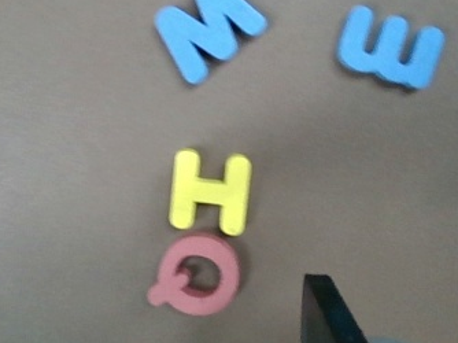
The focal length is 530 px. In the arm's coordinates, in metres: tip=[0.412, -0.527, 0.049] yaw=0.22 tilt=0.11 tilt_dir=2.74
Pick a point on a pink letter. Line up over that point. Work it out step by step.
Pink letter: at (173, 291)
Spot straight below the gripper: (165, 250)
Error right in the picture ≈ 0.003 m
Error up in the picture ≈ -0.017 m
Picture right, in the arm's axes = (cos(yaw), sin(yaw)) = (cos(0.22), sin(0.22)) = (0.976, 0.218)
Picture up, in the arm's axes = (-sin(yaw), cos(yaw)) = (-0.218, 0.976)
Move = error right · picture right + error up · picture up = 0.003 · (0.976, 0.218) + (-0.017) · (-0.218, 0.976) = (0.007, -0.016) m
Goal = tip + move = (0.412, -0.527) + (0.007, -0.016) = (0.419, -0.543) m
Distance to move = √(0.007² + (-0.016)²) = 0.017 m
Already lined up (within 0.02 m)? 0.017 < 0.02, so yes
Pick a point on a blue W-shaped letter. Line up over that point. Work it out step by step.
Blue W-shaped letter: at (222, 7)
Spot straight below the gripper: (165, 250)
Error right in the picture ≈ 0.025 m
Error up in the picture ≈ 0.097 m
Picture right, in the arm's axes = (cos(yaw), sin(yaw)) = (cos(0.22), sin(0.22)) = (0.976, 0.218)
Picture up, in the arm's axes = (-sin(yaw), cos(yaw)) = (-0.218, 0.976)
Move = error right · picture right + error up · picture up = 0.025 · (0.976, 0.218) + 0.097 · (-0.218, 0.976) = (0.003, 0.100) m
Goal = tip + move = (0.412, -0.527) + (0.003, 0.100) = (0.415, -0.427) m
Distance to move = √(0.003² + 0.100²) = 0.100 m
Already lined up (within 0.02 m)? 0.100 ≥ 0.02, so no
